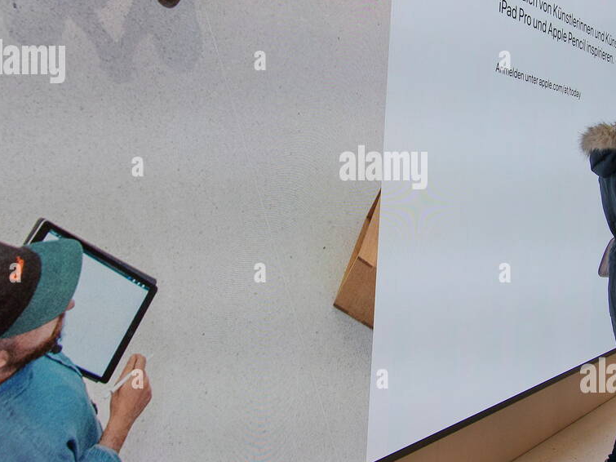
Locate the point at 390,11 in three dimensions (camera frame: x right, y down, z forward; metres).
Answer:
(0.23, -0.62, 1.74)

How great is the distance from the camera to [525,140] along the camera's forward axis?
90.3 inches

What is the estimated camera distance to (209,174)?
1.38 metres

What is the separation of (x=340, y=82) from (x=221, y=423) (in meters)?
0.87

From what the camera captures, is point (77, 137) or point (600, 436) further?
point (600, 436)

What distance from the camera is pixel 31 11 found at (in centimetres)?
111

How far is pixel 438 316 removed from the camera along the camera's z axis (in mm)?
1969

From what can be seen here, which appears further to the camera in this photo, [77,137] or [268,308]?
[268,308]

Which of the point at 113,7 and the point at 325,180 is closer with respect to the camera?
the point at 113,7

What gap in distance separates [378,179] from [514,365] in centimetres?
109

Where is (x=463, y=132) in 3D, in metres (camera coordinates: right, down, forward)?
(0.51, -0.32, 2.00)

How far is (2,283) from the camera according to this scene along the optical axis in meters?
1.11

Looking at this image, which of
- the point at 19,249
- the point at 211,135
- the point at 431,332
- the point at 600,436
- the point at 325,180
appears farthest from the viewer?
the point at 600,436

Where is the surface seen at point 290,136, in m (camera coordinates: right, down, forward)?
(-0.04, -0.23, 1.53)

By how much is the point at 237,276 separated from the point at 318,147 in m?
0.39

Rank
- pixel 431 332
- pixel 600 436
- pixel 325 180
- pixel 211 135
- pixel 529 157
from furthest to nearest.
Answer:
1. pixel 600 436
2. pixel 529 157
3. pixel 431 332
4. pixel 325 180
5. pixel 211 135

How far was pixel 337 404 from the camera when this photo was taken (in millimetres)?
1680

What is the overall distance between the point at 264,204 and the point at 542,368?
1659 mm

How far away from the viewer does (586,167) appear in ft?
8.99

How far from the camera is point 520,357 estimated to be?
7.89 feet

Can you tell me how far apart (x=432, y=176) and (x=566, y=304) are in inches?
47.3

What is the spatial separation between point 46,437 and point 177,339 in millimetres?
292

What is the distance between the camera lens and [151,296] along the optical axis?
4.28ft
